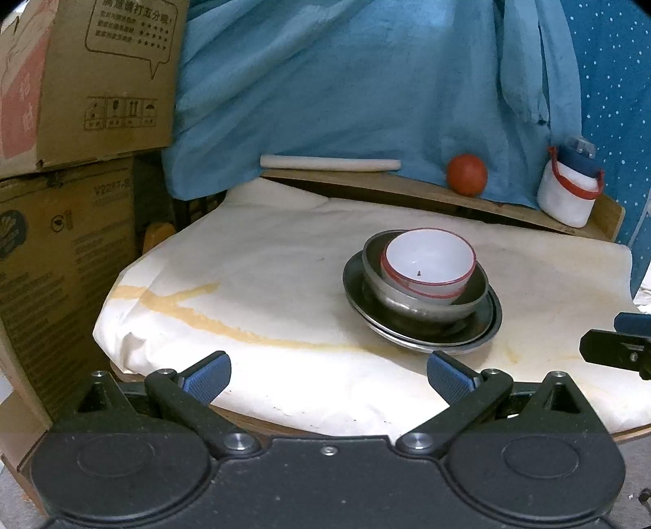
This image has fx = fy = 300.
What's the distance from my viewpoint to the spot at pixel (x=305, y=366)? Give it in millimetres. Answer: It's roughly 238mm from the lens.
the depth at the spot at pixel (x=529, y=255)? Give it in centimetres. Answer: Approximately 44.1cm.
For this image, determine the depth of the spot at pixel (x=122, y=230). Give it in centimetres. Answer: The spot at pixel (x=122, y=230) sits about 27.9cm away.
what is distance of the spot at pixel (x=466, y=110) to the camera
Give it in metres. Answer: About 0.396m.
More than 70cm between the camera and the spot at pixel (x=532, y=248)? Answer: No.
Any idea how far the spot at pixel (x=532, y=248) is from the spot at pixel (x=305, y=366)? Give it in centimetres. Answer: Looks like 44.7cm.
